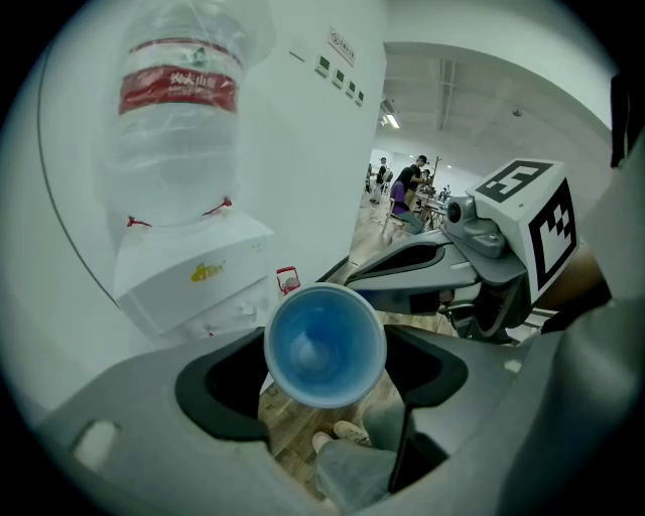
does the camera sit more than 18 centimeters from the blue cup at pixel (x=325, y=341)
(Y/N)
N

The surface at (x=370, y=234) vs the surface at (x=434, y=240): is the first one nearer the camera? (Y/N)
N

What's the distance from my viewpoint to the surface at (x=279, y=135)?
46.6 centimeters

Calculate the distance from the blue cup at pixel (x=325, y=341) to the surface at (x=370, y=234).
267.4 centimeters

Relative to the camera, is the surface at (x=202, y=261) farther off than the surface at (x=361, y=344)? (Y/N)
Y

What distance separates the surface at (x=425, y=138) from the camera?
384.4 centimeters

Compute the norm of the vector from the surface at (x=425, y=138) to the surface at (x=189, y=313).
655.8 centimeters

